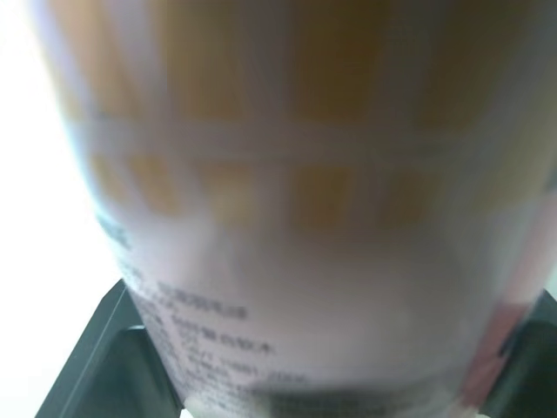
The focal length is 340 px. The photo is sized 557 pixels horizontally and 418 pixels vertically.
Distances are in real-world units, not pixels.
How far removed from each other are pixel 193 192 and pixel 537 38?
0.048 metres

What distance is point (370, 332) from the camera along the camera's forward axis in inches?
2.21

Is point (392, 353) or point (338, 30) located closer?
point (338, 30)

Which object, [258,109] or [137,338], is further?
[137,338]

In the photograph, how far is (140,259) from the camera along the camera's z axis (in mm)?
61

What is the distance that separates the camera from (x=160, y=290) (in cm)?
6.2

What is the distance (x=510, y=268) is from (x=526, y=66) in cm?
3.3

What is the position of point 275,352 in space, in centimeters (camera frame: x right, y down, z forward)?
(-0.1, 2.5, 6.0)

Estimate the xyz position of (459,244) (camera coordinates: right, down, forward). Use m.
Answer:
(0.027, 0.006, 0.051)

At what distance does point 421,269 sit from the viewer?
0.168 ft

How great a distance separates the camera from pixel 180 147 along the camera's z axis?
4.6 cm

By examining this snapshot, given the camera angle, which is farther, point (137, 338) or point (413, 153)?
point (137, 338)

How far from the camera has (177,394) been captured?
6.8cm

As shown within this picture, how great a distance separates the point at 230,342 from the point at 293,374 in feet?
0.043

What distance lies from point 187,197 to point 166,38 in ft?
0.071

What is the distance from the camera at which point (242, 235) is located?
0.051 meters

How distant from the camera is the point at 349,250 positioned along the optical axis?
49mm

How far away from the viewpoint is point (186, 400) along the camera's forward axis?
68mm

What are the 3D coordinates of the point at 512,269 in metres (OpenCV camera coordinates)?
(0.039, 0.010, 0.057)
